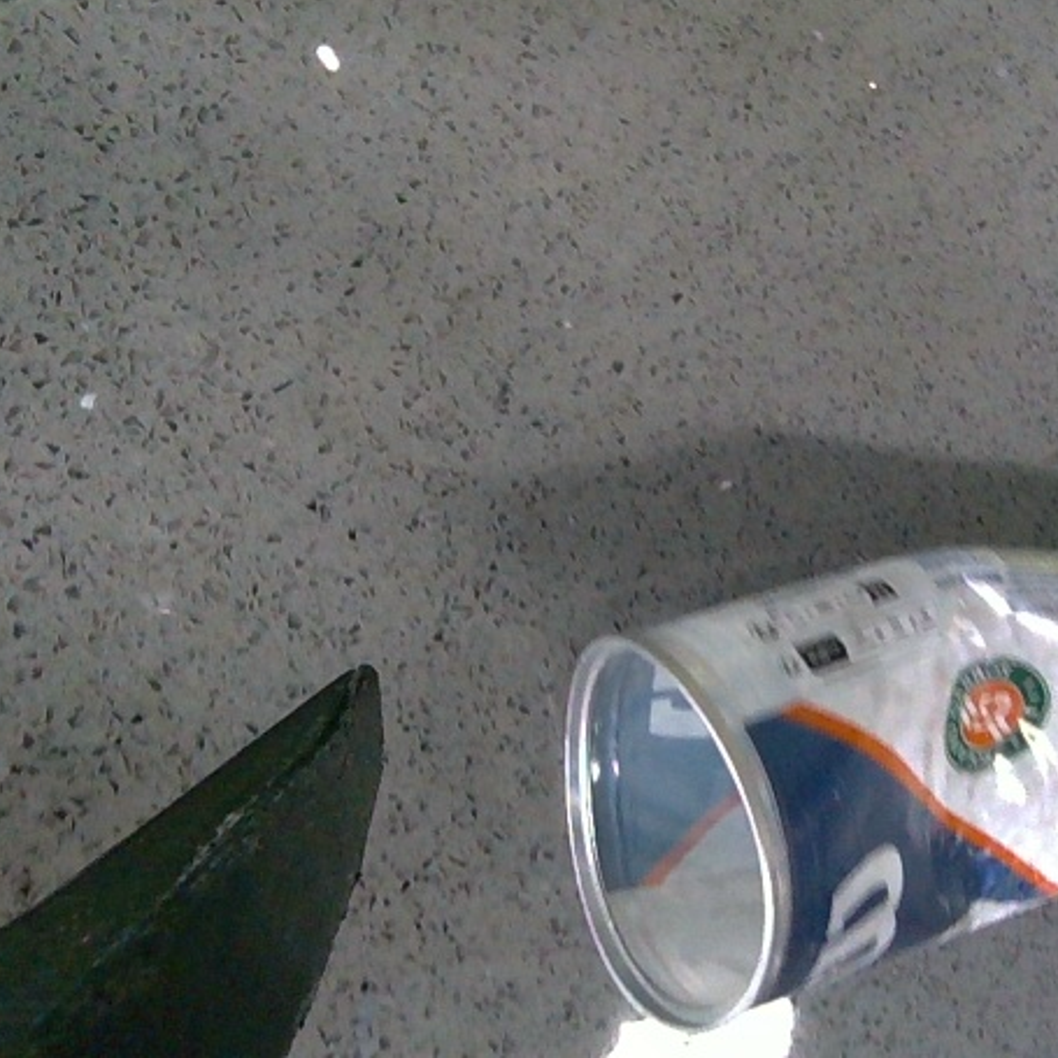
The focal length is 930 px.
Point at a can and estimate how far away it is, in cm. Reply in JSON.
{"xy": [833, 773], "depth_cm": 16.7}
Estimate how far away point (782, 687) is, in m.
0.170
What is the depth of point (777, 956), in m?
0.158
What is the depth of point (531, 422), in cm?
21.8
